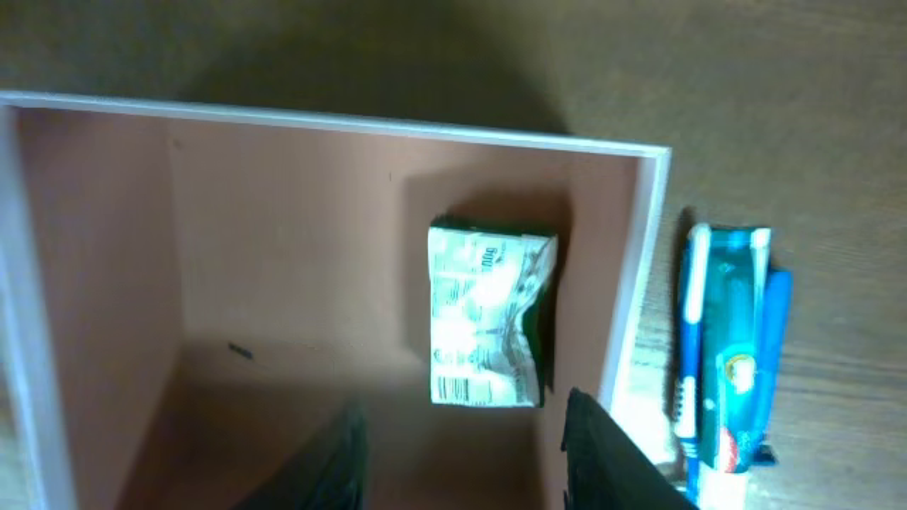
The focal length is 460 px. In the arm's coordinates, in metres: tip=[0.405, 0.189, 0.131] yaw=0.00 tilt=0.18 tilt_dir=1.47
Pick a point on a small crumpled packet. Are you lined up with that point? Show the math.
Small crumpled packet: at (486, 315)
Spot straight below the gripper: (445, 271)
Offset right in the picture ≈ 0.018 m
Offset up in the picture ≈ -0.020 m
Picture right, in the arm's axes = (cos(yaw), sin(yaw)) = (cos(0.00), sin(0.00)) = (1.000, 0.000)
Picture up, in the arm's axes = (-sin(yaw), cos(yaw)) = (0.000, 1.000)
Move = offset right × picture right + offset up × picture up = 0.018 × (1.000, 0.000) + (-0.020) × (0.000, 1.000) = (0.018, -0.020) m
New position = tip + move = (0.405, 0.189) + (0.018, -0.020) = (0.423, 0.169) m
Distance to move = √(0.018² + (-0.020)²) = 0.027 m
Lined up (within 0.02 m)? 0.027 ≥ 0.02, so no
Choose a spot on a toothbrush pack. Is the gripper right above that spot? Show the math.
Toothbrush pack: at (726, 347)
Spot straight below the gripper: (445, 271)
Offset right in the picture ≈ 0.139 m
Offset up in the picture ≈ -0.043 m
Picture right, in the arm's axes = (cos(yaw), sin(yaw)) = (cos(0.00), sin(0.00)) = (1.000, 0.000)
Picture up, in the arm's axes = (-sin(yaw), cos(yaw)) = (0.000, 1.000)
Move = offset right × picture right + offset up × picture up = 0.139 × (1.000, 0.000) + (-0.043) × (0.000, 1.000) = (0.139, -0.043) m
New position = tip + move = (0.405, 0.189) + (0.139, -0.043) = (0.544, 0.146) m
Distance to move = √(0.139² + (-0.043)²) = 0.145 m
Lined up (within 0.02 m)? 0.145 ≥ 0.02, so no
